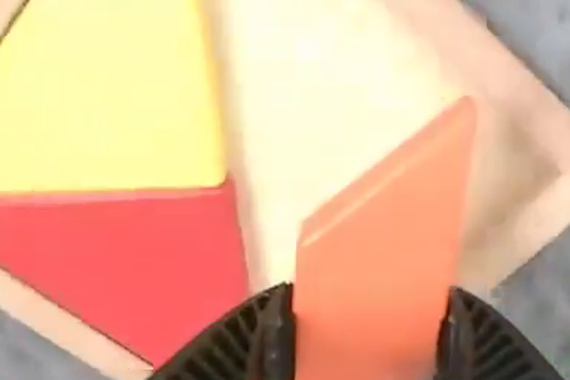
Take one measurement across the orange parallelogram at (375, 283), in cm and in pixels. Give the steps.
Actual span ~ 2.9 cm
Opposite edges: (296, 275), (448, 292)
Span in the image = sqrt((448 - 296)**2 + (292 - 275)**2) = 153 px
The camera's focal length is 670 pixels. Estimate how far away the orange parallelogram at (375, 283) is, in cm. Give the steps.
Distance from the camera = focal length * actual span / span in the image = 670 * 2.9 / 153 = 12.7 cm
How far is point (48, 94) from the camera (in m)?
0.144
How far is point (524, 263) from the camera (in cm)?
17.0
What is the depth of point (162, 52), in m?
0.142
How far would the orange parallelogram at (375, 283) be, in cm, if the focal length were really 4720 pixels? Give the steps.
Distance from the camera = focal length * actual span / span in the image = 4720 * 2.9 / 153 = 89.5 cm
